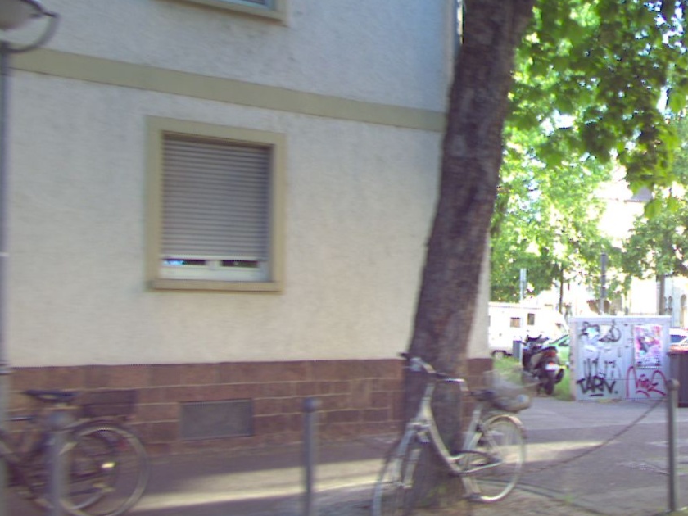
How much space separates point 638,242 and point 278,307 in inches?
829

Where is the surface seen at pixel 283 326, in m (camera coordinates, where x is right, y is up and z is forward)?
(-0.66, -0.77, 9.64)

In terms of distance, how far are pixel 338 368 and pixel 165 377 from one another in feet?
6.32

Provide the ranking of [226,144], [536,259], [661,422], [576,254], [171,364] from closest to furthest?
[171,364]
[226,144]
[661,422]
[576,254]
[536,259]

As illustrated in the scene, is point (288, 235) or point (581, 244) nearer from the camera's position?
point (288, 235)

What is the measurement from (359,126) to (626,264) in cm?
2098

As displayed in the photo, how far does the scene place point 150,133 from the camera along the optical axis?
9250 millimetres

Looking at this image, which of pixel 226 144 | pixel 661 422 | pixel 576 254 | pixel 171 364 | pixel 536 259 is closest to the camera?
pixel 171 364

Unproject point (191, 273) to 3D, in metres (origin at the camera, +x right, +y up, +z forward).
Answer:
(-1.64, -0.19, 9.52)

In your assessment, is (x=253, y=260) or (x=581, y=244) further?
(x=581, y=244)

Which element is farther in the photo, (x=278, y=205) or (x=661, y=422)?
(x=661, y=422)

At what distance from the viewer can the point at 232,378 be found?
9315mm

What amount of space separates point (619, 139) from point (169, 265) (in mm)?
5476

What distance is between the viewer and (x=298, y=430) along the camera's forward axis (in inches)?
376

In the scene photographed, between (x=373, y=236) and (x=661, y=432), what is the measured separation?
4459 mm

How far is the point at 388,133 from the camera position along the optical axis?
10272 mm

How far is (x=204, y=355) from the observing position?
9311mm

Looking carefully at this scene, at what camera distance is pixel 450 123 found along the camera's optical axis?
639 centimetres

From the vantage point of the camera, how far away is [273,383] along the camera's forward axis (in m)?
9.48

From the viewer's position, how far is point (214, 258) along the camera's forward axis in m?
9.62

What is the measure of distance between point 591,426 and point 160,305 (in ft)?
18.6

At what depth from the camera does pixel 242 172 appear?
9.76 metres

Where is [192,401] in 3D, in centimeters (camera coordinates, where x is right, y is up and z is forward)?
(-160, -152, 927)
